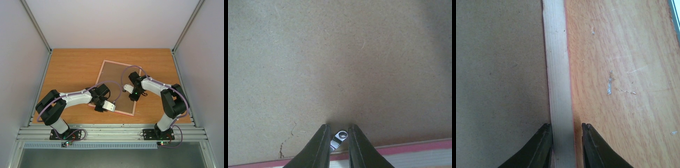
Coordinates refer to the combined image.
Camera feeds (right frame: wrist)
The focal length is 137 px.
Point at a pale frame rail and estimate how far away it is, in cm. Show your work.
Pixel: (557, 70)
Edge pixels: (549, 84), (570, 83)
Span in pixels = √((570 - 549)² + (84 - 83)²) = 21 px
True span ≈ 1.6 cm
Distance from the camera = focal length · true span / span in pixels = 137 · 1.6 / 21 = 10.4 cm
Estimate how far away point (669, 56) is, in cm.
10.2
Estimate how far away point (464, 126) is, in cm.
10.9
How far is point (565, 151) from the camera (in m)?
0.102
